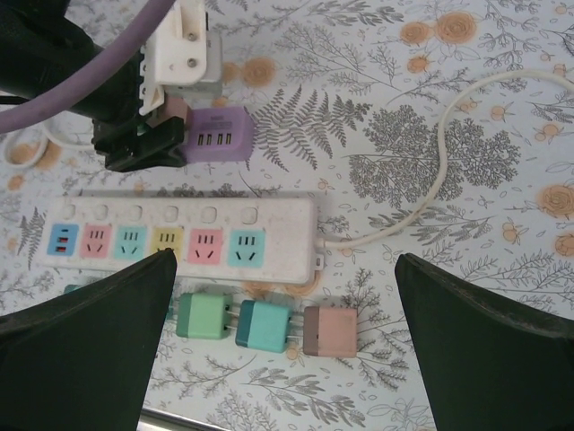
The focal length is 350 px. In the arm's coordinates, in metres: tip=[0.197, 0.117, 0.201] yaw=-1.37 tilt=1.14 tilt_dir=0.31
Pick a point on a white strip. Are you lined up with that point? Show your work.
White strip: at (179, 211)
Where the gripper would land if lowered straight down: (335, 285)
Error right in the image ≈ -0.150 m
Error up in the image ≈ 0.071 m
Image right, in the arm's axes = (cos(yaw), sin(yaw)) = (cos(-1.37), sin(-1.37)) = (0.199, -0.980)
Image up, in the arm's axes = (-sin(yaw), cos(yaw)) = (0.980, 0.199)
Move = error right × image right + error up × image up = -0.150 × (0.199, -0.980) + 0.071 × (0.980, 0.199) = (0.040, 0.161) m
Goal = tip + move = (0.197, 0.117) + (0.040, 0.161) = (0.237, 0.278) m
Distance to move = √(0.040² + 0.161²) = 0.166 m
Lined up (within 0.02 m)? 0.166 ≥ 0.02, so no
